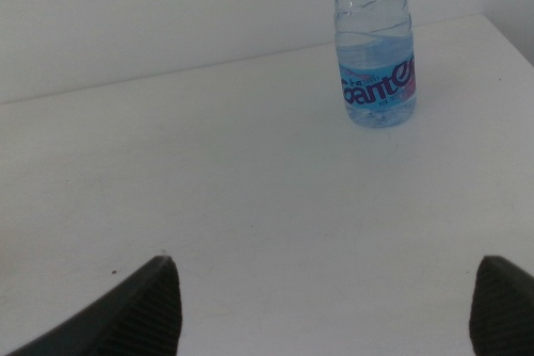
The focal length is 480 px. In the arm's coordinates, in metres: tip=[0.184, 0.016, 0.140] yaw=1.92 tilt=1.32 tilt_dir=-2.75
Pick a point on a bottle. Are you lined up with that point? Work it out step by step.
Bottle: pixel (372, 20)
Spot straight below the gripper: below the image
Error right in the image: about 0.042 m
Error up in the image: about 0.291 m
Image right, in the arm's axes = (cos(yaw), sin(yaw)) = (cos(1.92), sin(1.92)) = (-0.342, 0.940)
Image up, in the arm's axes = (-sin(yaw), cos(yaw)) = (-0.940, -0.342)
Move = error right * image right + error up * image up = 0.042 * (-0.342, 0.940) + 0.291 * (-0.940, -0.342) = (-0.288, -0.060) m
Goal = tip + move = (0.184, 0.016) + (-0.288, -0.060) = (-0.104, -0.044) m
Distance to move = sqrt((-0.288)^2 + (-0.060)^2) = 0.294 m
Lined up (within 0.02 m)? 0.294 >= 0.02, so no
